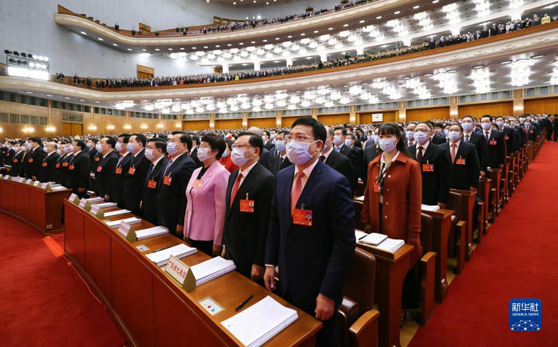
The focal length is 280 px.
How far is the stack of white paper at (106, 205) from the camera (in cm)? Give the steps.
Endpoints: (92, 205), (115, 203)
True span: about 30.1 cm
Apparent span = sqrt((115 - 92)^2 + (205 - 203)^2) = 23 px
Distance from the camera = focal length * true span / apparent span = 280 * 30.1 / 23 = 366.4 cm
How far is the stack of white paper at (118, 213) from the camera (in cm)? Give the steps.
Endpoints: (103, 215), (128, 210)
True span: about 29.2 cm
Apparent span = sqrt((128 - 103)^2 + (215 - 210)^2) = 25 px
Distance from the camera = focal length * true span / apparent span = 280 * 29.2 / 25 = 327.0 cm
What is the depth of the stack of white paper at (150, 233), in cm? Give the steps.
Endpoints: (136, 236), (167, 228)
True span: about 28.6 cm
Apparent span = sqrt((167 - 136)^2 + (236 - 228)^2) = 32 px
Distance from the camera = focal length * true span / apparent span = 280 * 28.6 / 32 = 250.2 cm
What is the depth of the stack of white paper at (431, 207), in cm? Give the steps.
Endpoints: (421, 207), (439, 208)
True span: about 17.6 cm
Apparent span = sqrt((439 - 421)^2 + (208 - 207)^2) = 18 px
Distance from the camera = focal length * true span / apparent span = 280 * 17.6 / 18 = 273.8 cm
